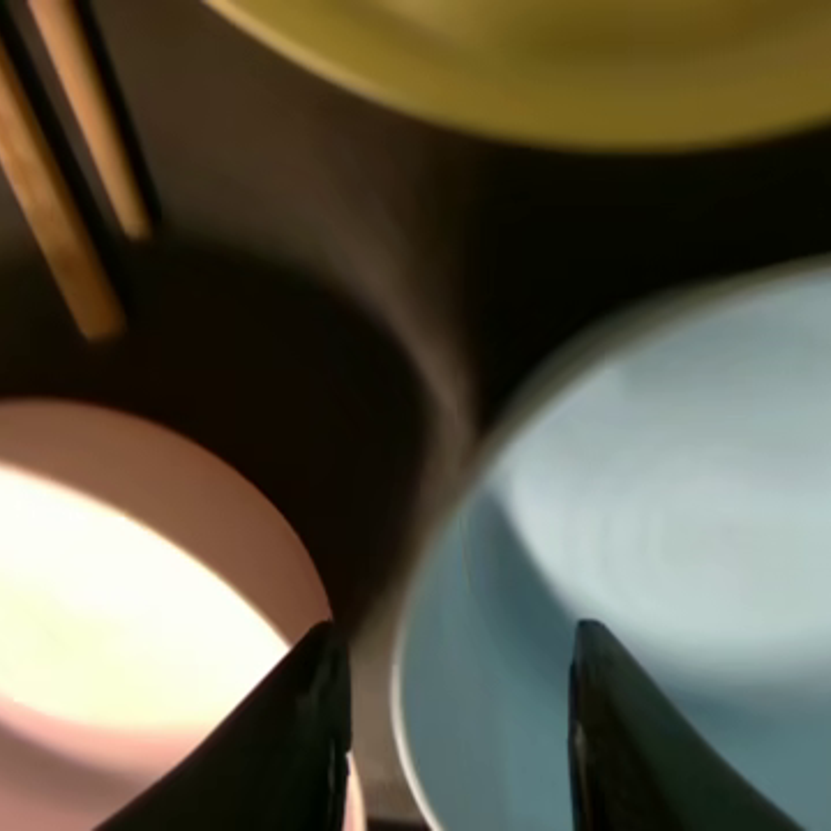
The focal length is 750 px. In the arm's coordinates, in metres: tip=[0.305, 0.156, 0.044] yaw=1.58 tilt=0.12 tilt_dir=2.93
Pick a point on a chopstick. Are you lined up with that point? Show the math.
Chopstick: at (58, 231)
Spot straight below the gripper: (444, 534)
Offset right in the picture: about -0.065 m
Offset up in the picture: about 0.054 m
Picture right, in the arm's axes = (cos(yaw), sin(yaw)) = (cos(1.58), sin(1.58)) = (-0.009, 1.000)
Picture up, in the arm's axes = (-sin(yaw), cos(yaw)) = (-1.000, -0.009)
Move = offset right * picture right + offset up * picture up = -0.065 * (-0.009, 1.000) + 0.054 * (-1.000, -0.009) = (-0.053, -0.065) m
New position = tip + move = (0.305, 0.156) + (-0.053, -0.065) = (0.252, 0.091) m
Length of the move = sqrt((-0.053)^2 + (-0.065)^2) = 0.084 m
Lined up (within 0.02 m)? 0.084 >= 0.02, so no
